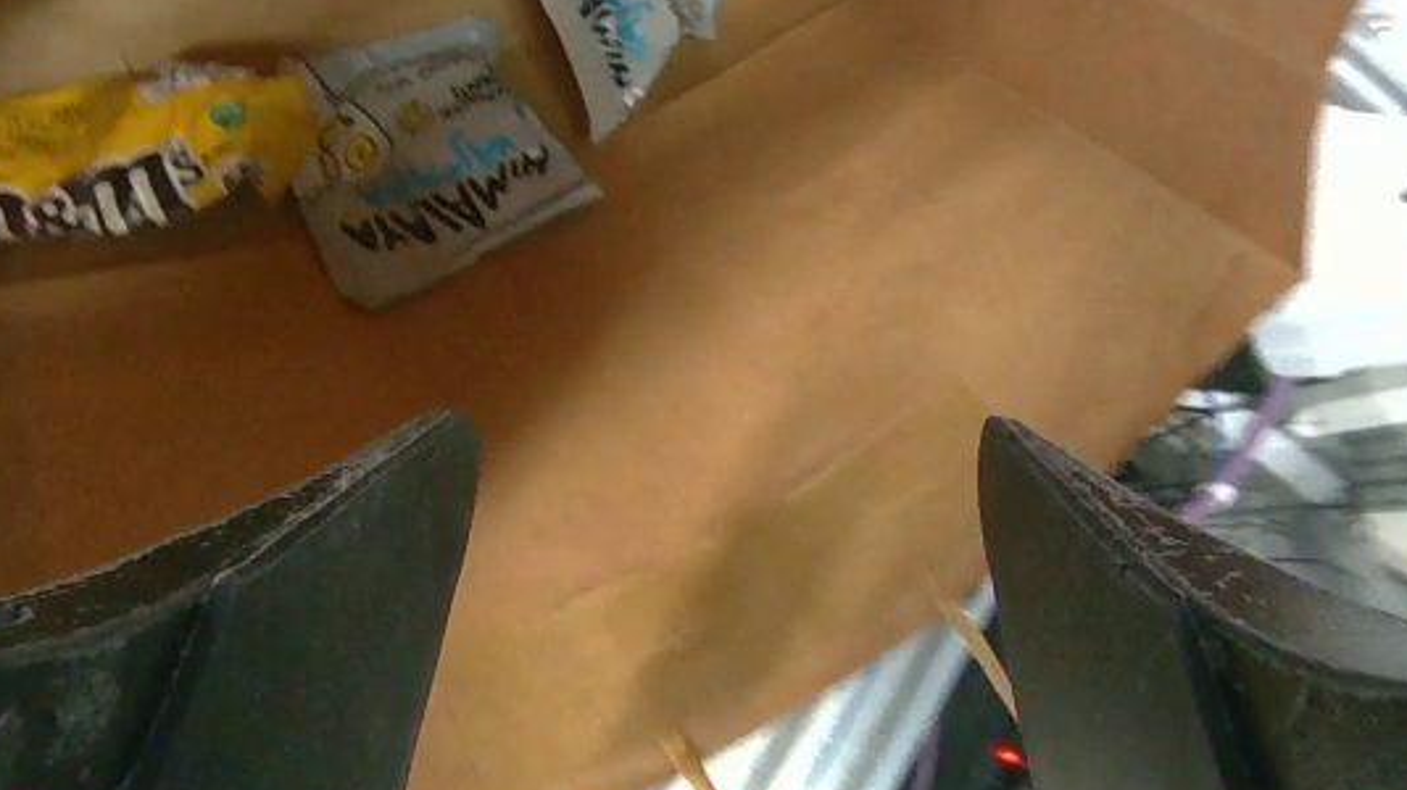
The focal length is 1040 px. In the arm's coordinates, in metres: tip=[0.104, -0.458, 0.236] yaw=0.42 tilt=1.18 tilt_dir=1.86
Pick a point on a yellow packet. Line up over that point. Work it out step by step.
Yellow packet: pixel (104, 156)
Going straight down, the gripper lands at: (627, 530)
Gap right in the picture ≈ -0.155 m
Gap up in the picture ≈ 0.109 m
Picture right, in the arm's axes = (cos(yaw), sin(yaw)) = (cos(0.42), sin(0.42)) = (0.913, 0.408)
Picture up, in the arm's axes = (-sin(yaw), cos(yaw)) = (-0.408, 0.913)
Move = gap right × picture right + gap up × picture up = -0.155 × (0.913, 0.408) + 0.109 × (-0.408, 0.913) = (-0.186, 0.036) m
Goal = tip + move = (0.104, -0.458) + (-0.186, 0.036) = (-0.082, -0.422) m
Length of the move = √((-0.186)² + 0.036²) = 0.189 m
Lined up already (within 0.02 m)? 0.189 ≥ 0.02, so no
